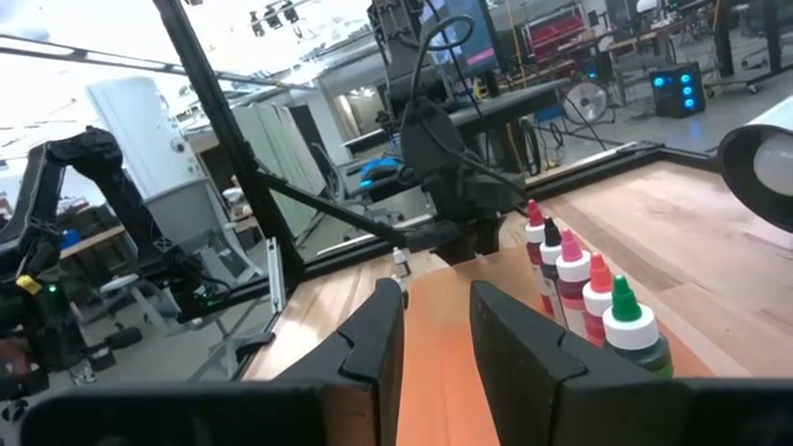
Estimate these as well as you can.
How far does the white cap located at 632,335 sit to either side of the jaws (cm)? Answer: 11.9cm to the right
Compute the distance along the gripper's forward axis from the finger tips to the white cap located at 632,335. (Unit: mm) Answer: 91mm
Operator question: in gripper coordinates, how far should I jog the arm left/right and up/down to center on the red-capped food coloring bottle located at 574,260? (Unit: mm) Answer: 124mm to the right, then 78mm down
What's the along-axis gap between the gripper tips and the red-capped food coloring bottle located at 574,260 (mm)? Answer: 185mm
